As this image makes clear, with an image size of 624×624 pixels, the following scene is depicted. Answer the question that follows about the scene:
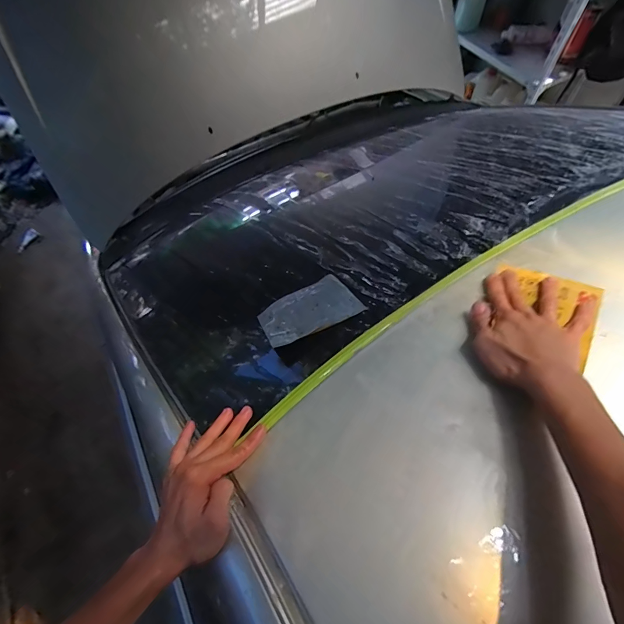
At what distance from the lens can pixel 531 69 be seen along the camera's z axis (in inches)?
75.09

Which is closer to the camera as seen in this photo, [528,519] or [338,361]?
[528,519]

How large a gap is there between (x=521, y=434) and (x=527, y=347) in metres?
0.086

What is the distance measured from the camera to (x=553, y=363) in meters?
0.335

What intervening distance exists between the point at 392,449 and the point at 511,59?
2363 millimetres

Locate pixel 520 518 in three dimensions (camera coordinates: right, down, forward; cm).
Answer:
(18.3, 18.1, 31.1)

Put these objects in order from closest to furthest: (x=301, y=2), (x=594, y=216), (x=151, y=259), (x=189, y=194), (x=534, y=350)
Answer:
(x=534, y=350) → (x=594, y=216) → (x=189, y=194) → (x=151, y=259) → (x=301, y=2)

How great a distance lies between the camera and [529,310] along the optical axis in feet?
1.324

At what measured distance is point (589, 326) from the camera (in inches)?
15.56

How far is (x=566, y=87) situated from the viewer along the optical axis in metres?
1.894

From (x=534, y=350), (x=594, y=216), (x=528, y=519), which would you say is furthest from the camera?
(x=594, y=216)

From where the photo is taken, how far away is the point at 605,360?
0.395 metres

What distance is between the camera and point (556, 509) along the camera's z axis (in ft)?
1.014

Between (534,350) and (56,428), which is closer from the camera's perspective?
(534,350)

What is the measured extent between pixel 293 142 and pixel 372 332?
3.556 ft

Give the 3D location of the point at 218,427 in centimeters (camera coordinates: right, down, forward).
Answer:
(-11.2, 13.8, 42.1)

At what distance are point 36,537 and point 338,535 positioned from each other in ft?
6.139

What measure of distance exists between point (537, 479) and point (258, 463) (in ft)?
0.898

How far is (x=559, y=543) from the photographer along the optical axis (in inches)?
11.69

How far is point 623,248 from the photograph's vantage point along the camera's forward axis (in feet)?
1.517

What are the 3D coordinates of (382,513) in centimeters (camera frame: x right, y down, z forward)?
(6.8, 19.4, 34.0)

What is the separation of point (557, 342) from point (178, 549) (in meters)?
0.419

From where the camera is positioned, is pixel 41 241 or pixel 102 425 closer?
pixel 102 425
